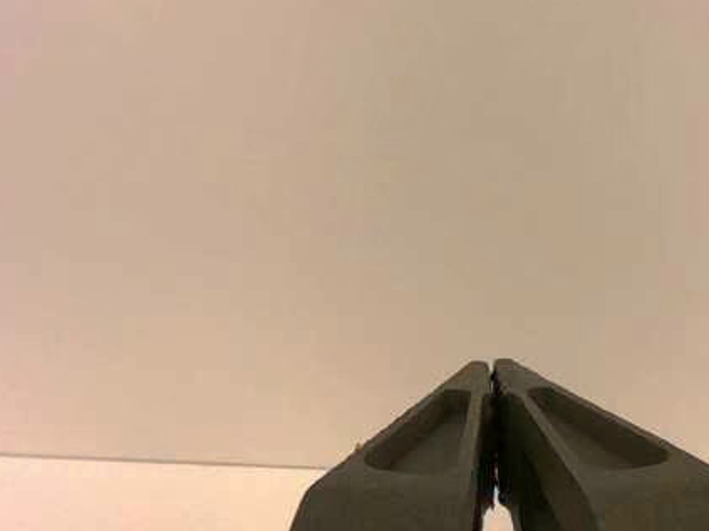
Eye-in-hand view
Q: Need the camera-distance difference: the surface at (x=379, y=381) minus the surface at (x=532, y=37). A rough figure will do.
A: From the camera, the surface at (x=379, y=381) is more distant than the surface at (x=532, y=37) by 123 mm.
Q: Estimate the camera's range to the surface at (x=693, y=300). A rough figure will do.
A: The surface at (x=693, y=300) appears at a camera distance of 565 mm.
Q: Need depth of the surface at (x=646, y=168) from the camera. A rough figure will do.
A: The z-distance from the camera to the surface at (x=646, y=168) is 536 mm.
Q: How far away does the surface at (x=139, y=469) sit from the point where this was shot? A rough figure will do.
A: The distance from the camera to the surface at (x=139, y=469) comes out to 716 mm.
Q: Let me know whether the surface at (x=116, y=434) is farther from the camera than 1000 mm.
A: No
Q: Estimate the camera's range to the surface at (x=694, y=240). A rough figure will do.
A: The surface at (x=694, y=240) has a depth from the camera of 548 mm.
